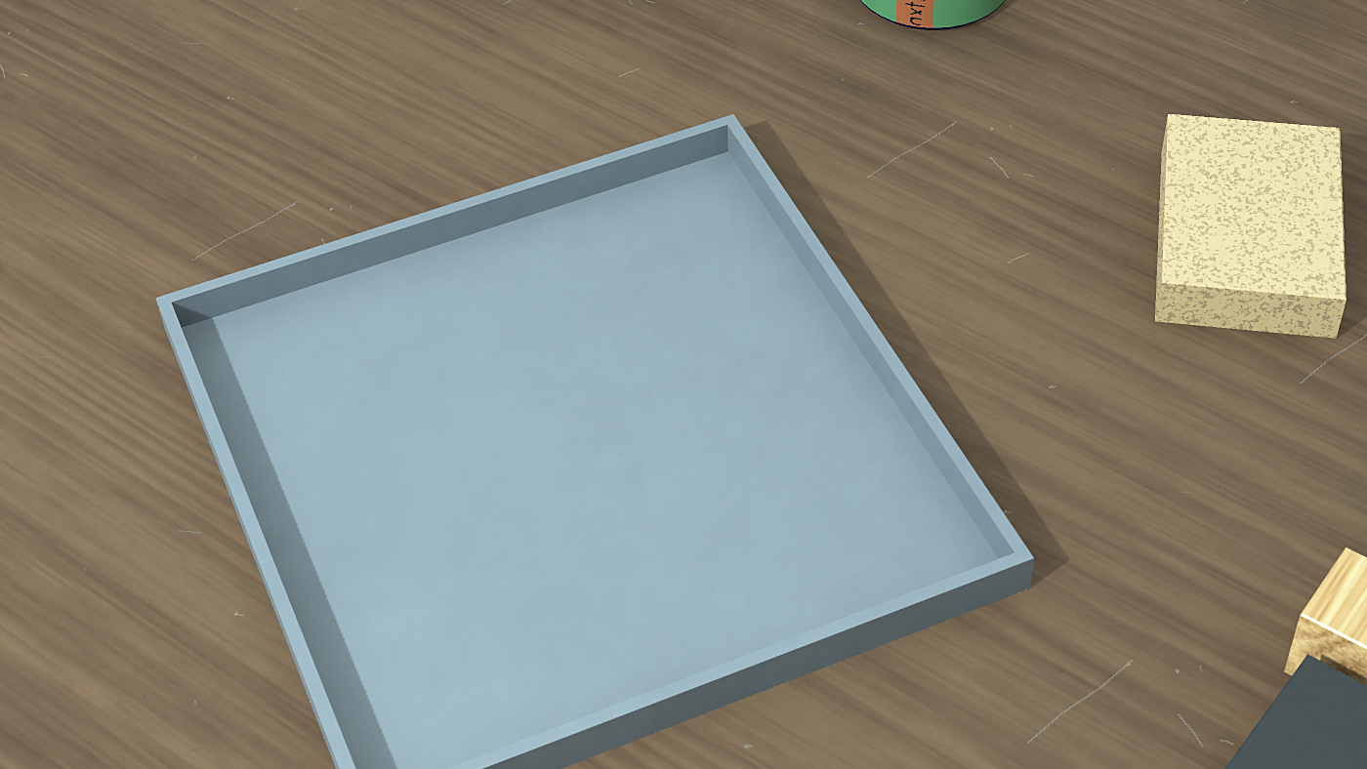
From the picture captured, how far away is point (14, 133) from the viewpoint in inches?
46.05

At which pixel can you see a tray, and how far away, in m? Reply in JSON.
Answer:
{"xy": [579, 461], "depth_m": 1.011}

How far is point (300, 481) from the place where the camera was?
3.308 ft

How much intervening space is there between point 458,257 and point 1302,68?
43.8cm

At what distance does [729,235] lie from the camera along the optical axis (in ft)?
3.608

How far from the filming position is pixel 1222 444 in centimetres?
100.8

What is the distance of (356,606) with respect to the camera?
0.962 meters

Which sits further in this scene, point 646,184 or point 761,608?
point 646,184

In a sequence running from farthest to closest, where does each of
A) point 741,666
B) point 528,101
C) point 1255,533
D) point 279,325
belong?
point 528,101
point 279,325
point 1255,533
point 741,666

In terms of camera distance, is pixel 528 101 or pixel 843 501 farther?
pixel 528 101

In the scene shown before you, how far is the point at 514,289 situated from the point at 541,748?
0.264m

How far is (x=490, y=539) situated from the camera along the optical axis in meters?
0.984

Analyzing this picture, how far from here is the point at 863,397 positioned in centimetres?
102.9

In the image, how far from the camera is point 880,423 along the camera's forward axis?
3.344 ft

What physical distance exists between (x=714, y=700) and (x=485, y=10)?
457 millimetres

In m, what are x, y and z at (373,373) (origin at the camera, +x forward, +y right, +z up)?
(1.049, -0.141, 0.005)

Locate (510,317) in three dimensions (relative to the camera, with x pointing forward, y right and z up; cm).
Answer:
(106.9, -8.0, 3.1)

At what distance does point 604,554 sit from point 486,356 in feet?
0.419
